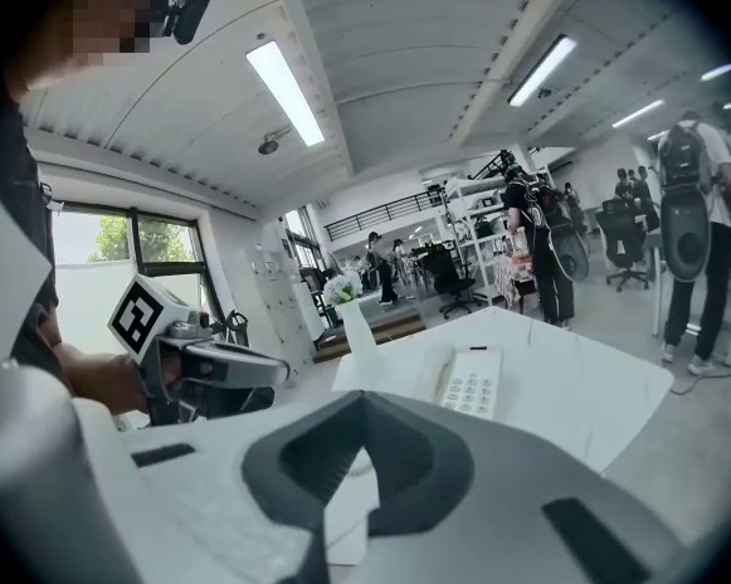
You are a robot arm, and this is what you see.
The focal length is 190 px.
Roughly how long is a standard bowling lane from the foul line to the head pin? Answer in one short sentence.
It is about 18.3 metres, or 60 feet, long.

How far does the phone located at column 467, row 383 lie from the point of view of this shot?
317 millimeters

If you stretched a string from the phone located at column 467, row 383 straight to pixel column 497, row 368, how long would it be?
67 millimeters

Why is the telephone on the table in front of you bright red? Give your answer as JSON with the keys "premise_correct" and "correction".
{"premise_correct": false, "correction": "The telephone is white, not bright red."}

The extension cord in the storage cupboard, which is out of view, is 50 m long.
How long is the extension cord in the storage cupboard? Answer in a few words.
50 m

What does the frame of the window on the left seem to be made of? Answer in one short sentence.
It looks like dark-coloured metal.

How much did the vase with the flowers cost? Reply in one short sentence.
I can't tell the vase's price from a photo.

